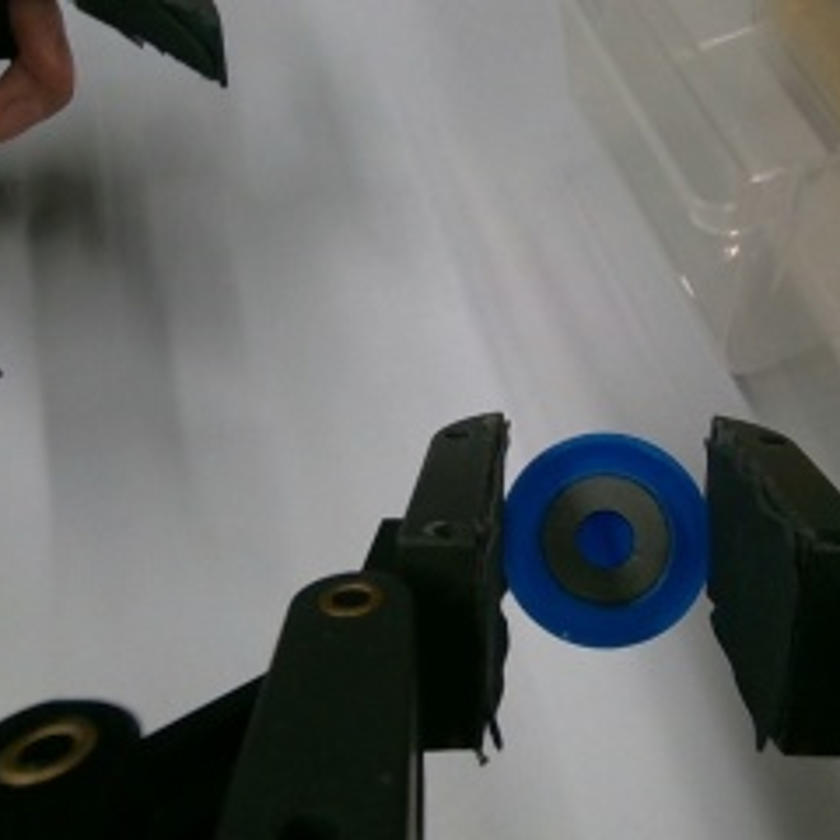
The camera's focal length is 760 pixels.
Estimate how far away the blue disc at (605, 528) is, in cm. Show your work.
True size ≈ 2.3 cm
Endpoints: (605, 435), (605, 645)
Size in the image = 645 - 435 = 210 px
Distance from the camera = focal length × true size / size in the image = 760 × 2.3 / 210 = 8.3 cm
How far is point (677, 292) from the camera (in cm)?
24.1
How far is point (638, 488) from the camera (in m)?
0.086
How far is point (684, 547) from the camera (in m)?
0.085
